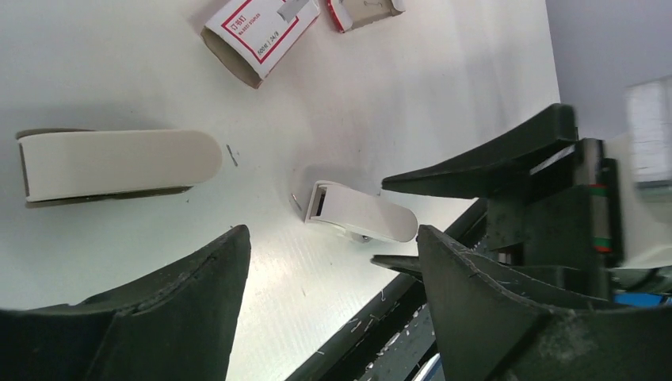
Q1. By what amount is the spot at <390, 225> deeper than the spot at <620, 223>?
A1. Roughly 6.2cm.

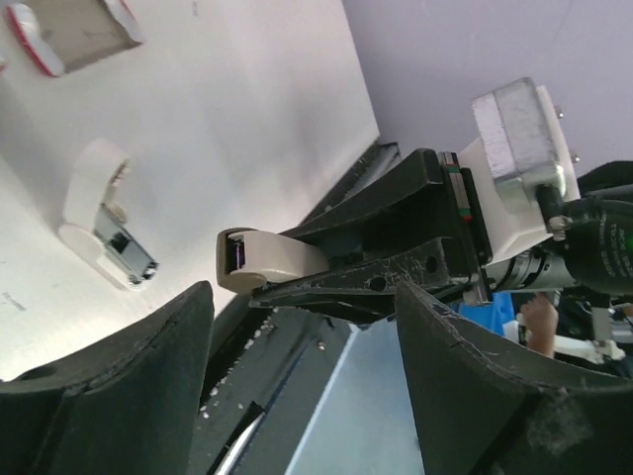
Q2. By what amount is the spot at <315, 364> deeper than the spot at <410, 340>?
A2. Roughly 31.6cm.

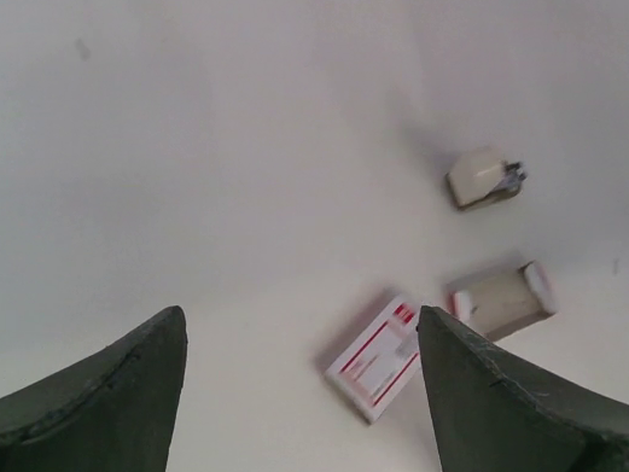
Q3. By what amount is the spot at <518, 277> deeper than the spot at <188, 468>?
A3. Roughly 10.8cm.

